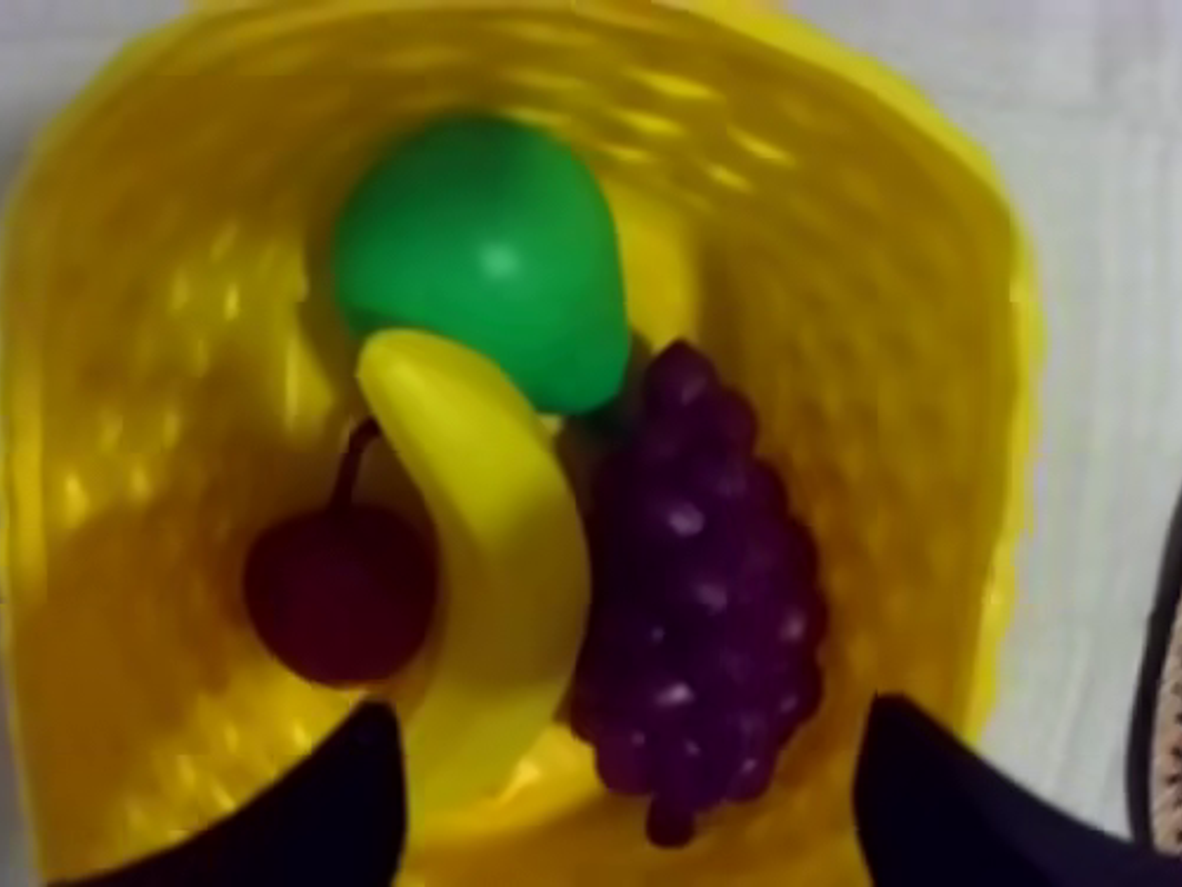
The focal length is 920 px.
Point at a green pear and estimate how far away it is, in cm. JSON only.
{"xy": [484, 248], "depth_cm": 19.3}
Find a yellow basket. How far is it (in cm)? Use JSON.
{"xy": [130, 286], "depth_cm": 17.3}
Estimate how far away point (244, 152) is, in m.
0.18
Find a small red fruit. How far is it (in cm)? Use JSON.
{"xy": [340, 590], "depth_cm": 22.2}
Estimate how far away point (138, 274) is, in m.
0.17
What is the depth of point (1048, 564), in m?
0.28
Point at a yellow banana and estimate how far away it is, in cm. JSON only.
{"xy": [484, 555], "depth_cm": 19.4}
